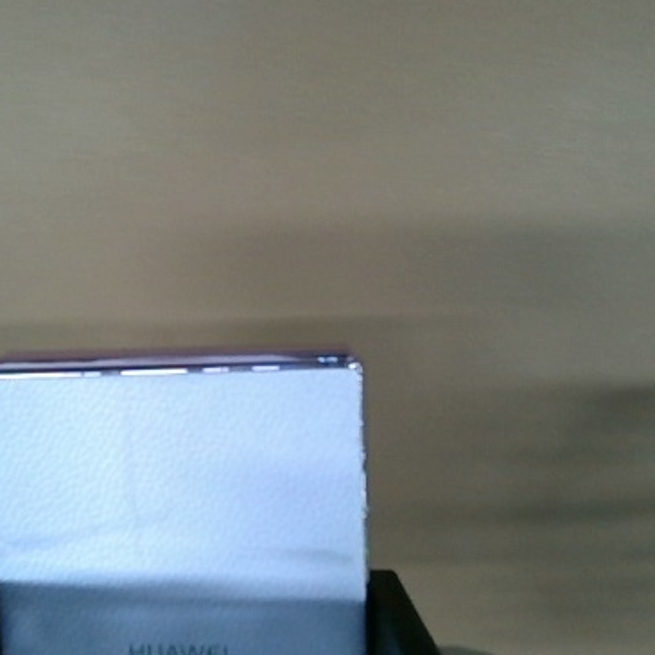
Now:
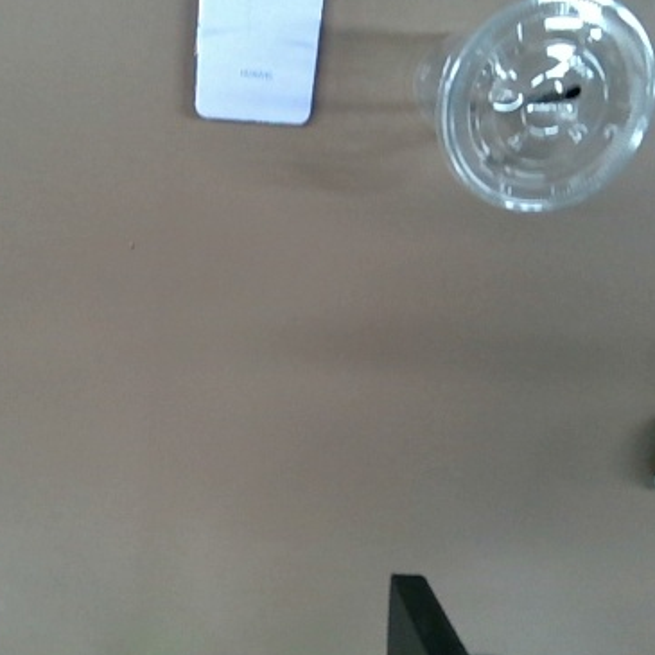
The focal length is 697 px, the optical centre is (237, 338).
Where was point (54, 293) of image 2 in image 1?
out of view
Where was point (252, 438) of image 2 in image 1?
out of view
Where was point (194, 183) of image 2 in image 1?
hidden
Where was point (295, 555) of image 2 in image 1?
out of view
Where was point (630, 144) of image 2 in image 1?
out of view
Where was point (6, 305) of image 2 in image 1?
out of view
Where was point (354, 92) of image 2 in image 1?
[646, 483]
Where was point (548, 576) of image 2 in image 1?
out of view
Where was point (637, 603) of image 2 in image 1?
out of view
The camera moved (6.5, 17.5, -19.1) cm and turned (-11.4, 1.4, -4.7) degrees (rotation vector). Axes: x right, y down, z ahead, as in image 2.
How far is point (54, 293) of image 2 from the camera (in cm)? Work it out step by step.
In image 1: out of view, so can't triangulate
Depth by eye ~ 50.8 cm
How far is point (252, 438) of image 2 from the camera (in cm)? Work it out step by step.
In image 1: out of view, so can't triangulate
Depth by eye ~ 55.9 cm
